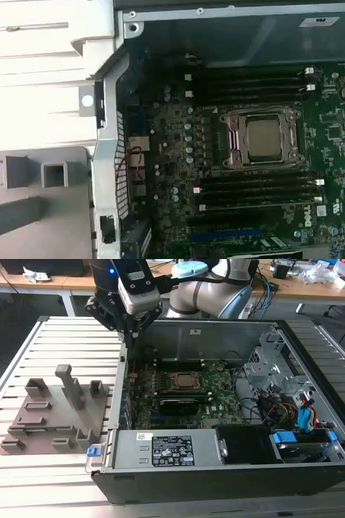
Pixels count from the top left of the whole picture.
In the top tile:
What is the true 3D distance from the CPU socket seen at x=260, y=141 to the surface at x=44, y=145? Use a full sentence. The distance from the CPU socket seen at x=260, y=141 to the surface at x=44, y=145 is 27.6 centimeters.
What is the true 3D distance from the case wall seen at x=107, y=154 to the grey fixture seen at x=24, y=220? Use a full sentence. The distance from the case wall seen at x=107, y=154 to the grey fixture seen at x=24, y=220 is 19.5 centimeters.
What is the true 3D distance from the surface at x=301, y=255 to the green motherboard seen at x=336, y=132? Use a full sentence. The distance from the surface at x=301, y=255 to the green motherboard seen at x=336, y=132 is 16.5 centimeters.
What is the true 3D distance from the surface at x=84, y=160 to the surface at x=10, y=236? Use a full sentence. The distance from the surface at x=84, y=160 to the surface at x=10, y=236 is 13.3 centimeters.
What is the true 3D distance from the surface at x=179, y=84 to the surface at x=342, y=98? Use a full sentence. The distance from the surface at x=179, y=84 to the surface at x=342, y=98 is 20.7 centimeters.
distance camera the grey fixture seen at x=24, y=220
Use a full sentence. The z-distance from the camera to the grey fixture seen at x=24, y=220 is 33.5 centimeters.
